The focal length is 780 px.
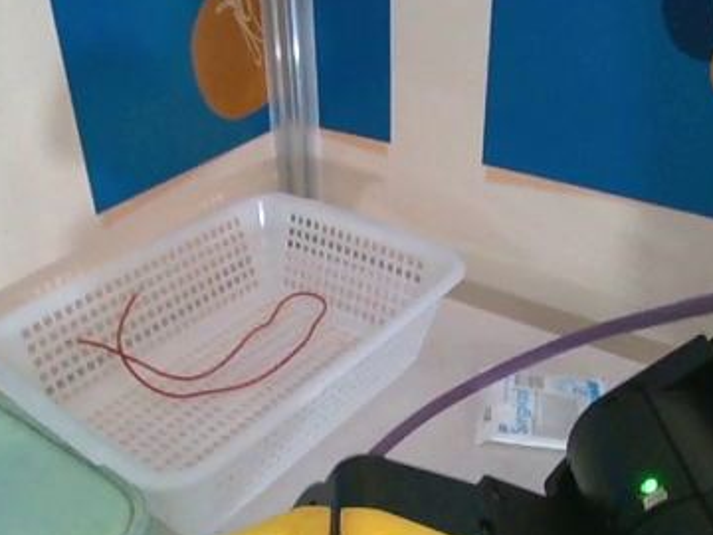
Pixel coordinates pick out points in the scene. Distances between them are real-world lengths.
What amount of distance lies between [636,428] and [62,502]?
36.3 cm

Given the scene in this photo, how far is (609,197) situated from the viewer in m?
0.738

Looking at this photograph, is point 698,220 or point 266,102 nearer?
point 698,220

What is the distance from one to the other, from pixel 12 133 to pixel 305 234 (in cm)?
28.9

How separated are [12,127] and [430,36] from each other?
1.314ft

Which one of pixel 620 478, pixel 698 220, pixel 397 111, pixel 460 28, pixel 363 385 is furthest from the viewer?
pixel 397 111

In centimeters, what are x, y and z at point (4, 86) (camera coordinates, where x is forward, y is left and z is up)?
(61.3, 28.4, 14.6)

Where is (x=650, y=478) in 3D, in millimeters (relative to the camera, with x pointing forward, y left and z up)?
(222, -83, -59)

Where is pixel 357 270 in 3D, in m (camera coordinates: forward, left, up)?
(0.754, 0.000, -0.003)

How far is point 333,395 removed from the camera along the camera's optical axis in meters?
0.592

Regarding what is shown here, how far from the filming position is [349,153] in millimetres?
894

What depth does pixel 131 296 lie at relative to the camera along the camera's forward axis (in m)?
0.703

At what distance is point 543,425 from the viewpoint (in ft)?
2.097

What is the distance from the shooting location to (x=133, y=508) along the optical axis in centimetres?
46.5

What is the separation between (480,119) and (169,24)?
0.316 meters

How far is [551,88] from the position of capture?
0.723m

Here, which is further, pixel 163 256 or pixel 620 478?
pixel 163 256

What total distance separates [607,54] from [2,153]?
0.519m

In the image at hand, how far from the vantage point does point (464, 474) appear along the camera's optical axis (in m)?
0.604

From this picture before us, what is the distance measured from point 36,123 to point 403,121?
37.2cm

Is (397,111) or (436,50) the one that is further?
(397,111)

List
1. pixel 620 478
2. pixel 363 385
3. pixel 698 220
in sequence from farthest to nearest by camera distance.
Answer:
pixel 698 220 → pixel 363 385 → pixel 620 478

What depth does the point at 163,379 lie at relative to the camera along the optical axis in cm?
69.4
